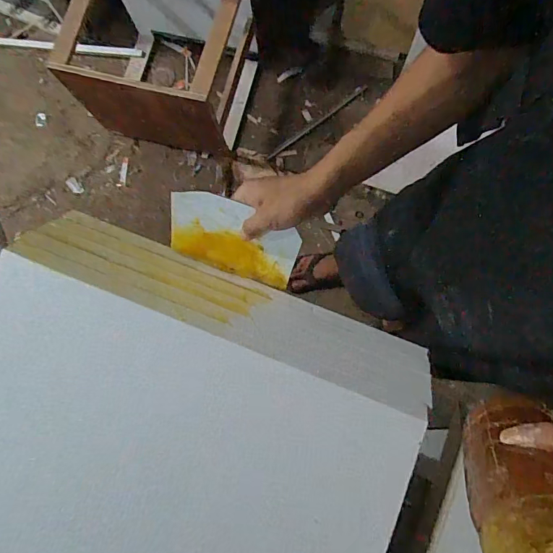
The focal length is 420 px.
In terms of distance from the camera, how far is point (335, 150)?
1.294ft

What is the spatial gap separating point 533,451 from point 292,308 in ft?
0.92

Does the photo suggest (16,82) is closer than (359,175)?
No

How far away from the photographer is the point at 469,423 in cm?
36.1

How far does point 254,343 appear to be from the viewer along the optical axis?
0.44 metres

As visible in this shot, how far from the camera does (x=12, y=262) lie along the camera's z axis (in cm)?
46.0

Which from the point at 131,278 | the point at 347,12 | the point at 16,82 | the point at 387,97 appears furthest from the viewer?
the point at 16,82

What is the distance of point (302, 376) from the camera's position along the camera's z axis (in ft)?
1.38

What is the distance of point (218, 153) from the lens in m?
1.40

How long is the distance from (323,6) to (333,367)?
1440mm

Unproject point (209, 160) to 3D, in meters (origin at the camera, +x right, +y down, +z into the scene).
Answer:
(-0.231, -0.398, 1.425)

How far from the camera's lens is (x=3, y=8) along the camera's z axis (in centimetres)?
154.4

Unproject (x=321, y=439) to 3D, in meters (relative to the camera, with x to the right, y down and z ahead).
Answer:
(0.045, 0.164, 0.420)

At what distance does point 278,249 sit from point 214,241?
80 mm

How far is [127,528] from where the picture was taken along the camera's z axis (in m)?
0.40

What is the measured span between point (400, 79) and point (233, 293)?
0.944 feet

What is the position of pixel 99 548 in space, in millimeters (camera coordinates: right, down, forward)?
(-166, 254, 397)

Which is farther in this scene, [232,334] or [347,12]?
[347,12]

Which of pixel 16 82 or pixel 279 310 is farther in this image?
pixel 16 82

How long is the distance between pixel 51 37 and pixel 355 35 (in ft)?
3.63

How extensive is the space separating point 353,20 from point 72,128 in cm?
105.1

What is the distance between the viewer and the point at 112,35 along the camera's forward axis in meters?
1.47

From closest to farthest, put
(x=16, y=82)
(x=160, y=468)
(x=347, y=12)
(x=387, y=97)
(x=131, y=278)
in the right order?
(x=387, y=97) < (x=160, y=468) < (x=131, y=278) < (x=347, y=12) < (x=16, y=82)
